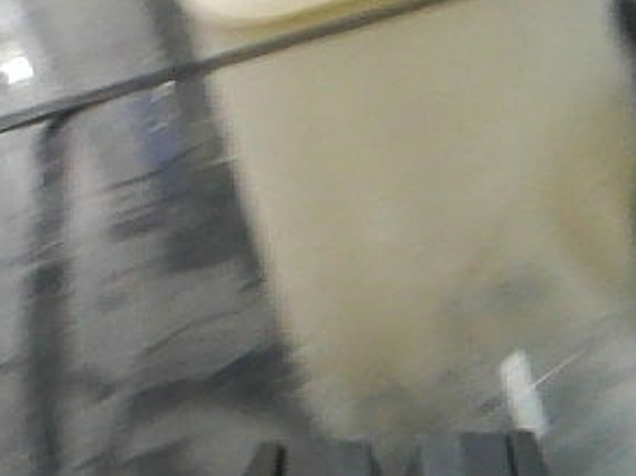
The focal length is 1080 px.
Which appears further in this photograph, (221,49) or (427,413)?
(221,49)

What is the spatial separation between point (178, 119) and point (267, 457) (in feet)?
1.205

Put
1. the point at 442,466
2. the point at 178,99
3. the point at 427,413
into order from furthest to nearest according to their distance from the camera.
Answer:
the point at 178,99
the point at 427,413
the point at 442,466

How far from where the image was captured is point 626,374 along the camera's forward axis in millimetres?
282

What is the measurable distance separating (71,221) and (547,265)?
187 mm

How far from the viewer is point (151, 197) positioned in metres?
0.417

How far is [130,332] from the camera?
1.150ft

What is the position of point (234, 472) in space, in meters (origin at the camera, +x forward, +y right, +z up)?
(0.290, -0.022, -0.063)

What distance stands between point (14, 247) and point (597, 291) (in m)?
0.219

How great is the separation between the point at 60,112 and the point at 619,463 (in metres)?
0.323

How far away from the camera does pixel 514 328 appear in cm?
30.8

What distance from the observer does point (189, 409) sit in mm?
314

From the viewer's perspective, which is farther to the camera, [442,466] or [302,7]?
[302,7]

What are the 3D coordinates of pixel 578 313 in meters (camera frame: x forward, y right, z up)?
(0.306, 0.075, -0.022)

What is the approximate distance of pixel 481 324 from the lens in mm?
313

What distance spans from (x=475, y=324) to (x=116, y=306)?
0.405ft

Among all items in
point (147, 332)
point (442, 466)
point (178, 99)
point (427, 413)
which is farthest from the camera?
point (178, 99)

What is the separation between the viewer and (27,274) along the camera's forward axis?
394mm

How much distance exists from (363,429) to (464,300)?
0.056 meters

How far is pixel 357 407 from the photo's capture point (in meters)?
0.298

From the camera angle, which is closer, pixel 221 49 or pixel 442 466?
pixel 442 466

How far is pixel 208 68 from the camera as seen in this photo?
494 millimetres

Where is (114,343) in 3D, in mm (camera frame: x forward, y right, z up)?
(347, -64, -34)
